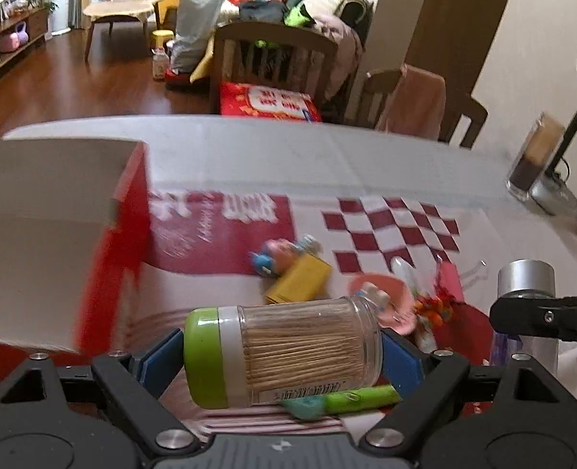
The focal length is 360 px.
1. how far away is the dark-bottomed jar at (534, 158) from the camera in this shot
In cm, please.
56.1 centimetres
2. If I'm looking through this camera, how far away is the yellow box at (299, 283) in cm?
31.3 centimetres
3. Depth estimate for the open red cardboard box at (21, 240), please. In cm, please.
31.2 centimetres
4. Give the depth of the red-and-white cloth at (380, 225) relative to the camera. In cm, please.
43.4 centimetres
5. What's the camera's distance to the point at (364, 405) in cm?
25.9 centimetres
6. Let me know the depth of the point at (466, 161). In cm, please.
64.9 centimetres
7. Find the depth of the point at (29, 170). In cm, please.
29.6 centimetres
